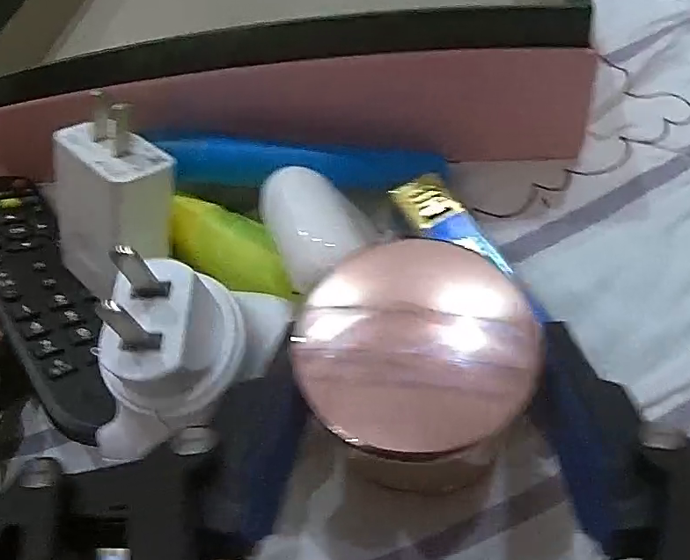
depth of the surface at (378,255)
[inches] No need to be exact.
4 inches

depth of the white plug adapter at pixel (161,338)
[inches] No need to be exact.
4 inches

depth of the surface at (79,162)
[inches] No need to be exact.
6 inches

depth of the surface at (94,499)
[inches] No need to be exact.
3 inches

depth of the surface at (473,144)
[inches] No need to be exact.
7 inches

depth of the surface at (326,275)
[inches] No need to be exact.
4 inches

